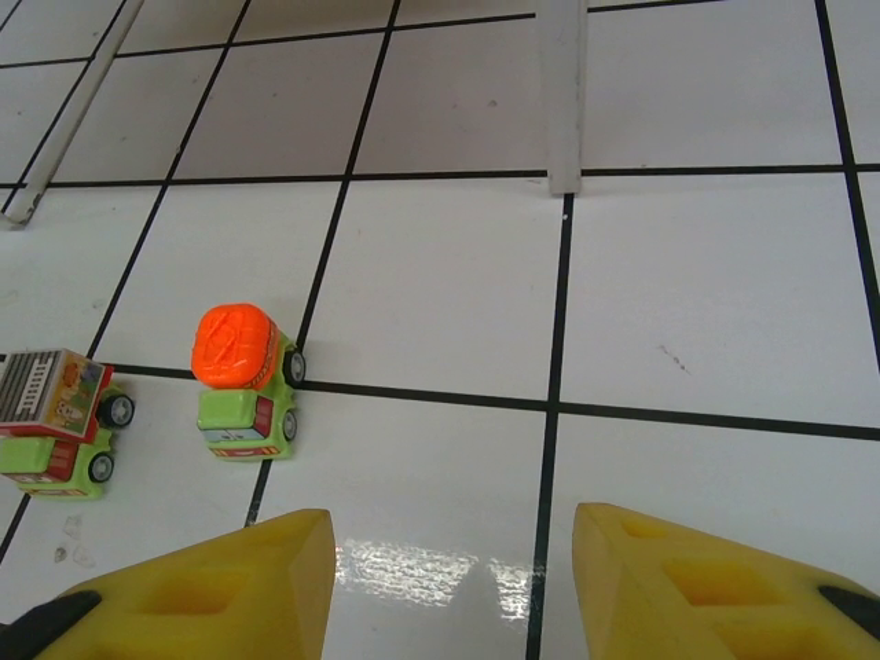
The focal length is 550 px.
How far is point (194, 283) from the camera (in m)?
0.24
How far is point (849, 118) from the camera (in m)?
0.21
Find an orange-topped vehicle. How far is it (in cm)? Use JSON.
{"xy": [252, 367], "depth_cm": 17.8}
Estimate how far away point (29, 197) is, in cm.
29.0
